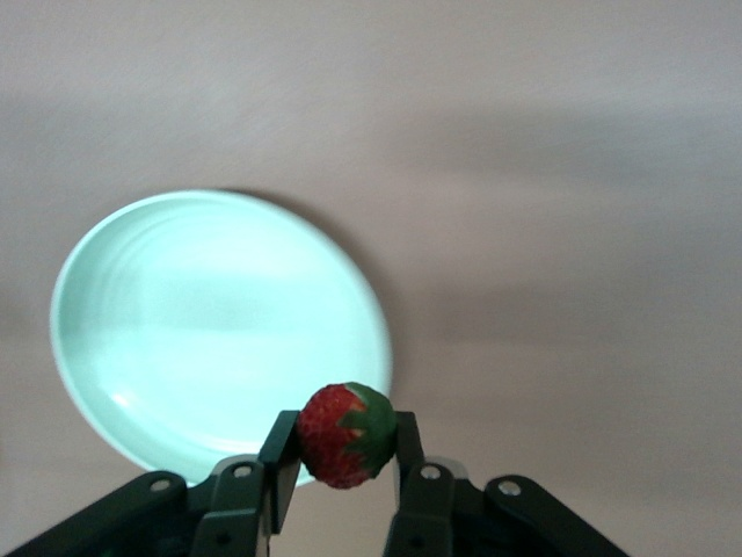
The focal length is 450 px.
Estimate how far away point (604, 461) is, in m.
0.30
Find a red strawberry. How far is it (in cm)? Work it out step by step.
Location: (346, 435)
Edges: (340, 384), (356, 485)
Apparent span = sqrt((356 - 340)^2 + (485 - 384)^2) = 102 px
True span ≈ 3.0 cm
Distance from the camera = focal length * true span / apparent span = 450 * 3.0 / 102 = 13.2 cm
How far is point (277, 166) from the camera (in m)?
0.25
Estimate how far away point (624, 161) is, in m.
0.24
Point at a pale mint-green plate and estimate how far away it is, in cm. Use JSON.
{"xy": [222, 326], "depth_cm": 27.8}
